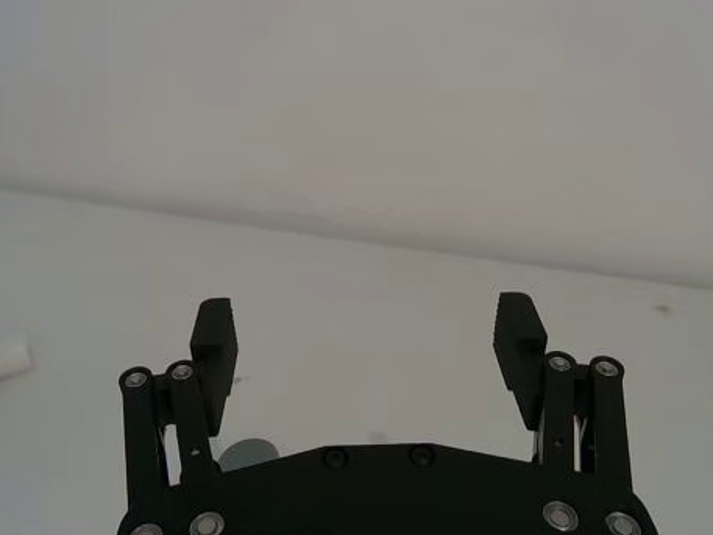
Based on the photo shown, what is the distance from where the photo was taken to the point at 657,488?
0.911 ft

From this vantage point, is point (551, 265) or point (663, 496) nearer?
point (663, 496)

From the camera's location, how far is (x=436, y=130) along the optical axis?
42.1 centimetres

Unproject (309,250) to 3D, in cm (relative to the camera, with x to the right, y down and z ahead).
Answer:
(-3.3, -1.2, 42.7)

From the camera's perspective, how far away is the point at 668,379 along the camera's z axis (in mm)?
335

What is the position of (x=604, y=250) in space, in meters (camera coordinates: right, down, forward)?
(0.174, -0.012, 0.433)

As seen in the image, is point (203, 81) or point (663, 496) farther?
point (203, 81)

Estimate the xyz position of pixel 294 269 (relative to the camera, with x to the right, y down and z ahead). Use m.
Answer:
(-0.041, 0.001, 0.401)

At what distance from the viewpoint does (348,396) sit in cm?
31.1

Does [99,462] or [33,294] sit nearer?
[99,462]

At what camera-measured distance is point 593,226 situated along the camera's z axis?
428 millimetres

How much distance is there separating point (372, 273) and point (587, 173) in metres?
0.160

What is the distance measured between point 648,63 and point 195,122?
31.4 cm

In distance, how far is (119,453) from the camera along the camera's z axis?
279mm

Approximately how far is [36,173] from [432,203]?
342mm

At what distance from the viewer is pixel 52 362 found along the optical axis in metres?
0.322

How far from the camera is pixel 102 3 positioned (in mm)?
431

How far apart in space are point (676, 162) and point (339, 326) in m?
0.244

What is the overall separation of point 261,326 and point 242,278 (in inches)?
1.98

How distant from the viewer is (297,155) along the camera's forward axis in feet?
1.491

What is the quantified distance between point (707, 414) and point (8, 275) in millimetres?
413
